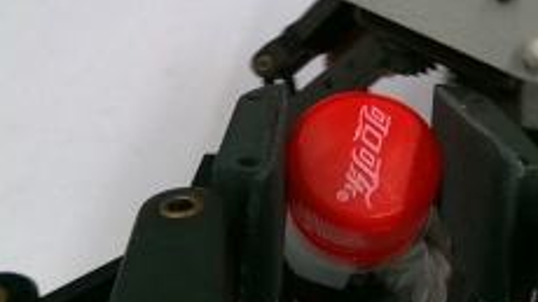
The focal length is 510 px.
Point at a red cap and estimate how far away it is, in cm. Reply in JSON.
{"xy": [363, 160], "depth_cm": 9.7}
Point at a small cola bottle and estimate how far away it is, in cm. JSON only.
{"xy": [361, 300], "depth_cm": 11.7}
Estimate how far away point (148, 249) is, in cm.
6.6
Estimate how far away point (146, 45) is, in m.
0.356
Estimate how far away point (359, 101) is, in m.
0.106
